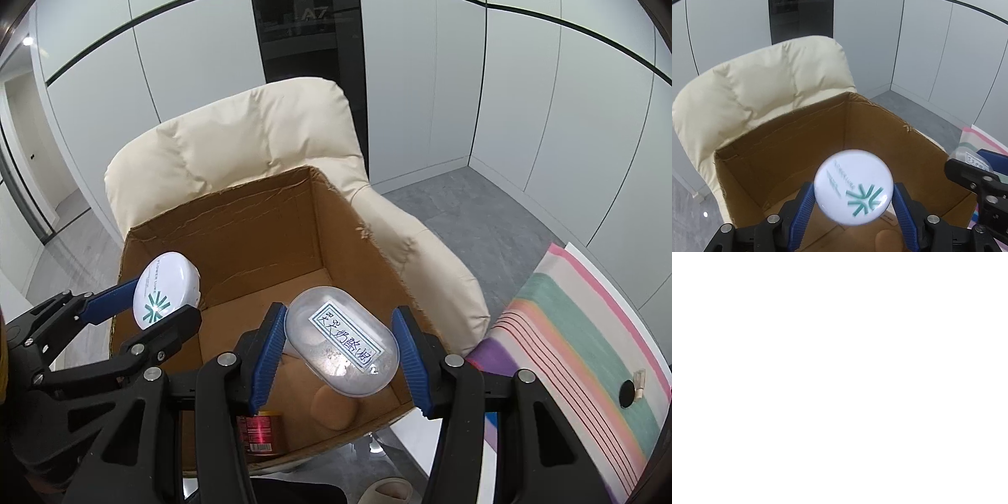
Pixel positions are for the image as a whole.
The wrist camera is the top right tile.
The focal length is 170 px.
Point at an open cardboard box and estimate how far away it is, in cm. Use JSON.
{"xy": [787, 150], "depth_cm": 31.1}
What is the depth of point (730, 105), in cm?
30.7
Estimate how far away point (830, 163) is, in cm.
12.1
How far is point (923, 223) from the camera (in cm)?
7.3
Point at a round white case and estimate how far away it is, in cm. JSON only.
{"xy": [854, 187], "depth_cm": 11.1}
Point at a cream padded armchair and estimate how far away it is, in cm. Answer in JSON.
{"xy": [757, 86], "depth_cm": 35.2}
